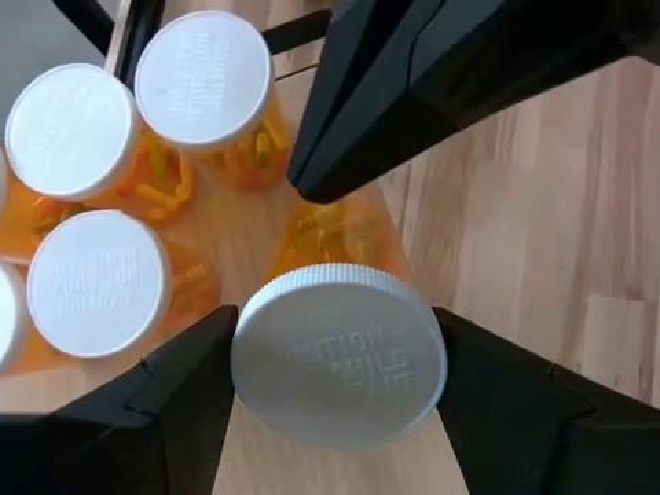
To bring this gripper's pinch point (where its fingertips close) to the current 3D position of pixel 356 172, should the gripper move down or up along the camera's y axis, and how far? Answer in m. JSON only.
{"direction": "up", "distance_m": 0.037}

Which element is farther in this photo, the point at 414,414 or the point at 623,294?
the point at 623,294

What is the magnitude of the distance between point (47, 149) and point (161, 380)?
9.7 cm

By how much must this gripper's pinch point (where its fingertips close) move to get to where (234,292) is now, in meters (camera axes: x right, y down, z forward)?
(-0.042, -0.001, 0.073)

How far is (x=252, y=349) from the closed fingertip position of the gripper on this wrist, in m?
0.027

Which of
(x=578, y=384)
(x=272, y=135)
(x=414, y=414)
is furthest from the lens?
(x=272, y=135)

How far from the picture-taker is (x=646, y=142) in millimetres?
323

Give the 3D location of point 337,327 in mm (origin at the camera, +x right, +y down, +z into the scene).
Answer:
(1, 16, 88)

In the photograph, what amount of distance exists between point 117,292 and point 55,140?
0.049m

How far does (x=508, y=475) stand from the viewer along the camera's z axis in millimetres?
73

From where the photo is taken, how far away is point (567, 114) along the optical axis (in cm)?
33.0

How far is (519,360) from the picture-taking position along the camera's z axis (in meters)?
0.077

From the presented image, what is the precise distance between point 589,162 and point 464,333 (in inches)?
11.51

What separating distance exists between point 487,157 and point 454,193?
0.116 feet

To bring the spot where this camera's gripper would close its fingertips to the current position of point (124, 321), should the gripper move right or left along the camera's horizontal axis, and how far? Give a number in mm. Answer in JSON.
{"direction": "left", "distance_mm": 59}

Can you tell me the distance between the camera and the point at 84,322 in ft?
0.389

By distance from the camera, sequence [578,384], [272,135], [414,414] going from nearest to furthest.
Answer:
[578,384] < [414,414] < [272,135]

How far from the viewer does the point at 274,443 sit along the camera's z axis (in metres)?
0.175

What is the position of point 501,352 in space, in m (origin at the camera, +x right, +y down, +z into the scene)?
(0.030, 0.019, 0.080)

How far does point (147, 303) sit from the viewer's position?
12.0 centimetres

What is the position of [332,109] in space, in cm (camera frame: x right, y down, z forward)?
(0.0, -3.0, 9.8)

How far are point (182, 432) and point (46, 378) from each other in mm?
159

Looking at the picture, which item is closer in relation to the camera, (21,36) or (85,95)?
(85,95)

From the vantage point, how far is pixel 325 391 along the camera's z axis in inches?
3.55

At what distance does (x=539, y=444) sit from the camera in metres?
0.065

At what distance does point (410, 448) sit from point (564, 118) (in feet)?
0.882

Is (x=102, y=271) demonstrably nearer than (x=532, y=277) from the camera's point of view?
Yes
